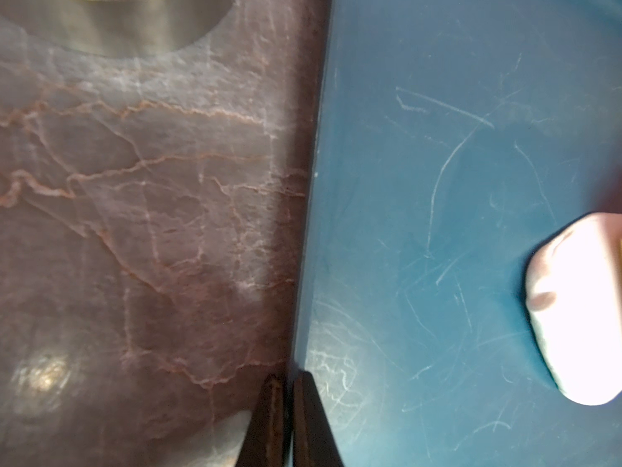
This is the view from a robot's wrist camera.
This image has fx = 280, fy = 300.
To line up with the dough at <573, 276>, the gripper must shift right.
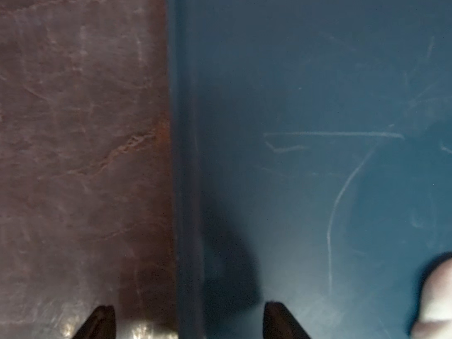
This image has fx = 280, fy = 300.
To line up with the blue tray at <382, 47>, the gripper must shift right.
